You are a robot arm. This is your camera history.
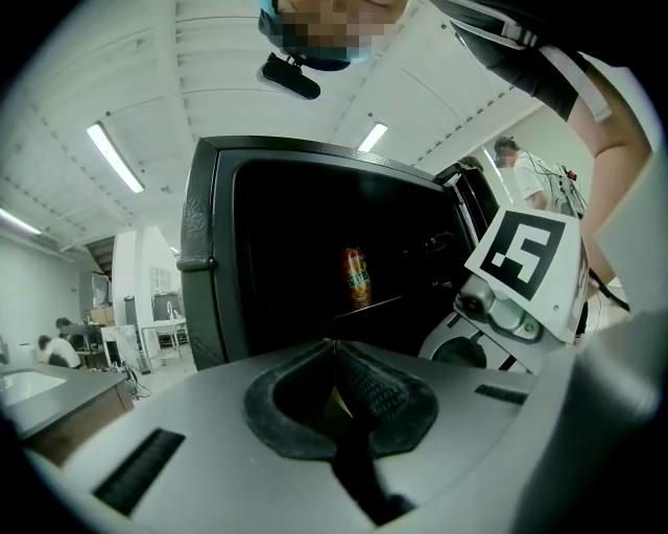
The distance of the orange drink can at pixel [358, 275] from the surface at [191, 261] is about 33.9 cm.
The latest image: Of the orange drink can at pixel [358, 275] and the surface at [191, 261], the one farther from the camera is the orange drink can at pixel [358, 275].
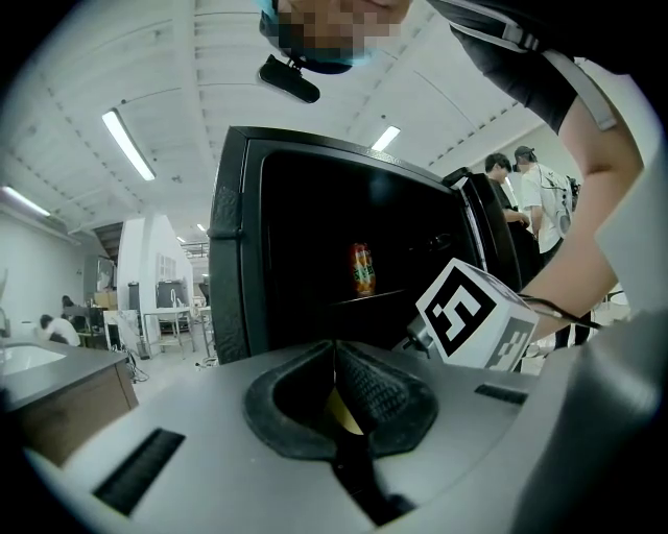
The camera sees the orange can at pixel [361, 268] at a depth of 39.6 cm.
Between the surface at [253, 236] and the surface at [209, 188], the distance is 416.6 cm.
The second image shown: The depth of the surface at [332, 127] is 213.0 cm.
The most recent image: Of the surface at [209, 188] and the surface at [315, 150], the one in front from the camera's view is the surface at [315, 150].
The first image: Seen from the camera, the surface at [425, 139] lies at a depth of 235.6 cm.
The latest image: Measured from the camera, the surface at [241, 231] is 11.4 cm away.
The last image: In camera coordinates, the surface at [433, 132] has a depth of 207.3 cm.
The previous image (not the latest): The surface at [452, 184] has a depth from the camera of 28.8 cm.
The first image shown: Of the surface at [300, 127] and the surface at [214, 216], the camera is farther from the surface at [300, 127].
